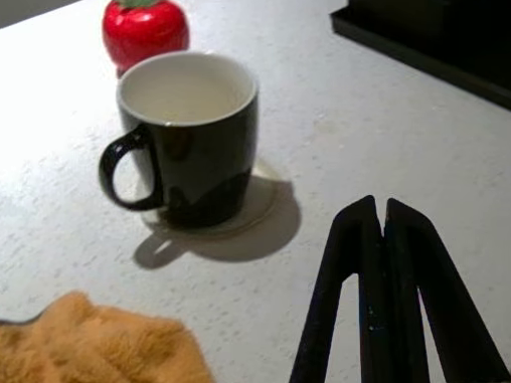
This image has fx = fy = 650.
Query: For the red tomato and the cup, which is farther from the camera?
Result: The red tomato
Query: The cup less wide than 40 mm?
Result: Nope
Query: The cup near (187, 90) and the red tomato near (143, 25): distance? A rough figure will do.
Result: 155 mm
